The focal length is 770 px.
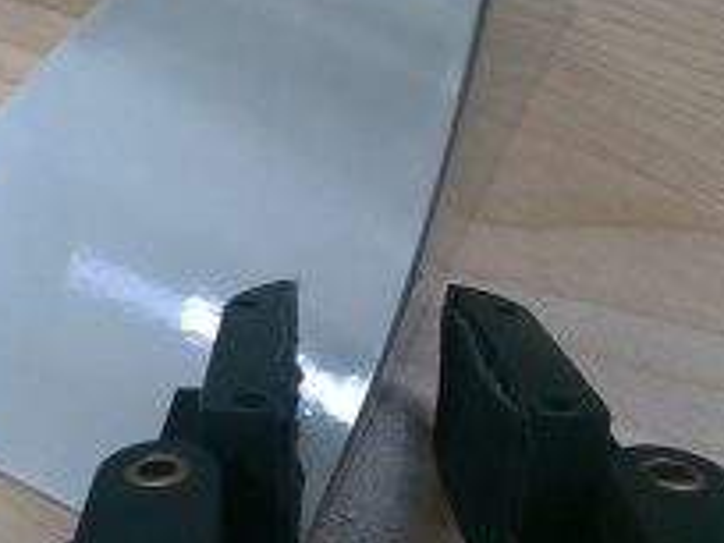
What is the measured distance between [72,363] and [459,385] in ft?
0.199

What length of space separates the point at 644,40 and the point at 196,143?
0.094 m

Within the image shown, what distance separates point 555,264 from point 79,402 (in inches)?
3.11

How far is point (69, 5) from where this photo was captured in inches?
6.33

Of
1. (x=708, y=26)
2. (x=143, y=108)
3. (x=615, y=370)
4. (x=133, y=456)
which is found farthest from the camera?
(x=708, y=26)

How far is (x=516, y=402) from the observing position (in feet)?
0.242

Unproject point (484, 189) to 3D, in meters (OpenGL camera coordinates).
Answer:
(0.021, 0.014, -0.139)

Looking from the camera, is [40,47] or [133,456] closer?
[133,456]

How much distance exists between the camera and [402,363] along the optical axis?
118 mm

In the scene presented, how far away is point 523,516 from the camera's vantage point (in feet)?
0.235

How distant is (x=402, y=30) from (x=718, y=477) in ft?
0.383

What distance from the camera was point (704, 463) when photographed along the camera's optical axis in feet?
0.235

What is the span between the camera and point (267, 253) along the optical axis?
0.128 metres

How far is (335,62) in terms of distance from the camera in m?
0.155

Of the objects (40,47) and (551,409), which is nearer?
(551,409)

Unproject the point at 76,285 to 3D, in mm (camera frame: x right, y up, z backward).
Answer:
(-46, -2, -122)

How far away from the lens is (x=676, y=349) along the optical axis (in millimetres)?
123

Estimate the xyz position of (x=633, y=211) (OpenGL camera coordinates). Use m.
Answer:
(0.047, 0.010, -0.139)

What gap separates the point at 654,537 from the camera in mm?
61

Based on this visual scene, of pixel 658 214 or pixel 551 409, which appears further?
pixel 658 214

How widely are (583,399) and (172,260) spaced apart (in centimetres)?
7.5

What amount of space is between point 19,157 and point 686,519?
121 mm

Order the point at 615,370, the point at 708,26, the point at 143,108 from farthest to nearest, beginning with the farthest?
the point at 708,26 → the point at 143,108 → the point at 615,370
